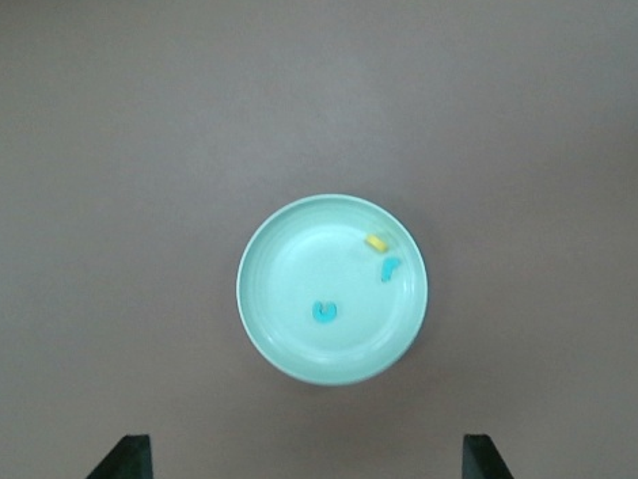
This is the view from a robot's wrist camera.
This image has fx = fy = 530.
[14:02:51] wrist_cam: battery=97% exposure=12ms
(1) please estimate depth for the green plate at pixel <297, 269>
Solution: 22.2 inches
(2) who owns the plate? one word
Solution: Unknown
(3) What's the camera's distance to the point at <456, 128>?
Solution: 22.0 inches
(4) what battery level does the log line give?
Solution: 97%
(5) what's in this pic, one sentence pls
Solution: A round, pale turquoise plate with two small blue pieces and one small yellow piece on it, sitting on a plain grey-brown surface.
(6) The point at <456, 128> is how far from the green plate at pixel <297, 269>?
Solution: 9.0 inches
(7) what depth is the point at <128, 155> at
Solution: 22.2 inches
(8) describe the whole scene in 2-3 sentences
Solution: A top-down view shows a light teal plate on an otherwise bare grey-brown surface. Three small pieces lie on the plate: a blue U-shaped one, another curved blue one and a short yellow one. Two dark gripper tips poke in at the bottom edge of the frame.
